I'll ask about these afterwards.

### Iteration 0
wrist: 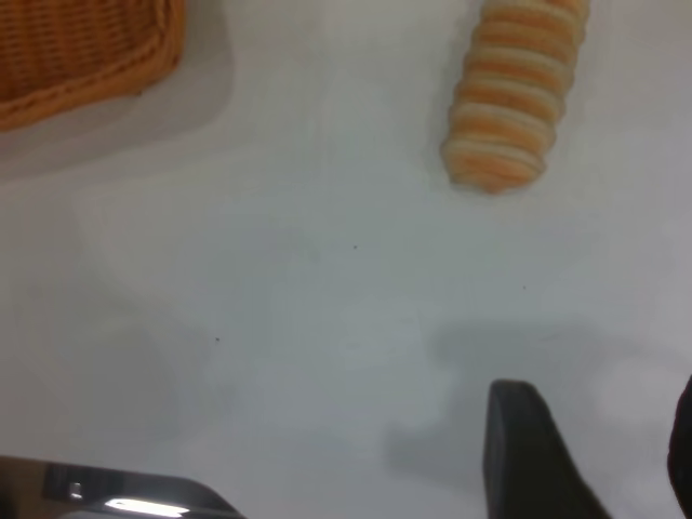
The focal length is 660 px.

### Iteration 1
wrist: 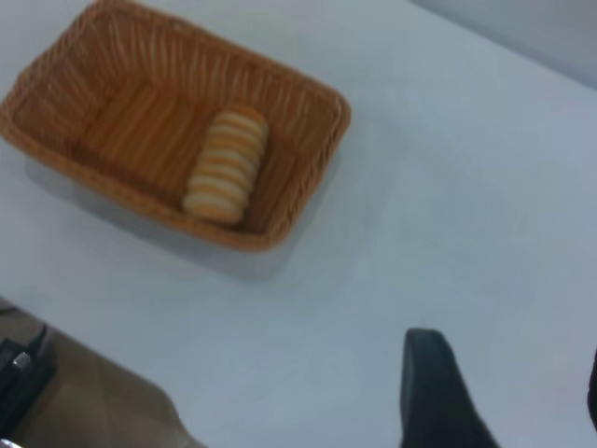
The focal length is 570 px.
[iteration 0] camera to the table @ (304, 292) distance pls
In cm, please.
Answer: Approximately 41.4 cm
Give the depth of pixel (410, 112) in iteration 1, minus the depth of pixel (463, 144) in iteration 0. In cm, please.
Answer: 29.1 cm
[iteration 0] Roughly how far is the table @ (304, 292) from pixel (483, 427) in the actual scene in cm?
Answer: Approximately 13.6 cm
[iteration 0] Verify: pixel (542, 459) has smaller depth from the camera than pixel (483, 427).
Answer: Yes
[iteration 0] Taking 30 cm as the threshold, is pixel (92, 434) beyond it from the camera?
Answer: Yes
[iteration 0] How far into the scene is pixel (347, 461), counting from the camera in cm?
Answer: Approximately 40.0 cm
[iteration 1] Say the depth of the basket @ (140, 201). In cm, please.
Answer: Approximately 50.1 cm
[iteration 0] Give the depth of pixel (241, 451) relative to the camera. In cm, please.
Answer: Approximately 40.6 cm
